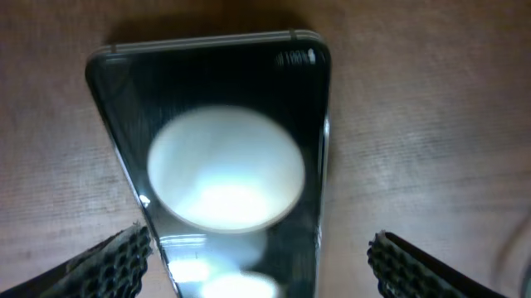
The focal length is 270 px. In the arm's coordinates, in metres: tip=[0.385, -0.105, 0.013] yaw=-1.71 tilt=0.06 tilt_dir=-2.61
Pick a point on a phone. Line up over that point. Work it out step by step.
Phone: at (259, 73)
Going straight down, the gripper lands at: (262, 222)
Error right in the image ≈ -0.002 m
Error up in the image ≈ 0.057 m
Image right, in the arm's axes = (cos(yaw), sin(yaw)) = (cos(-1.71), sin(-1.71)) = (-0.139, -0.990)
Image up, in the arm's axes = (-sin(yaw), cos(yaw)) = (0.990, -0.139)
Move = error right × image right + error up × image up = -0.002 × (-0.139, -0.990) + 0.057 × (0.990, -0.139) = (0.057, -0.006) m
Target = tip + move = (0.385, -0.105) + (0.057, -0.006) = (0.442, -0.111) m
Length of the move = √(0.057² + (-0.006)²) = 0.057 m
Lined up before the move (within 0.02 m)? 0.057 ≥ 0.02, so no
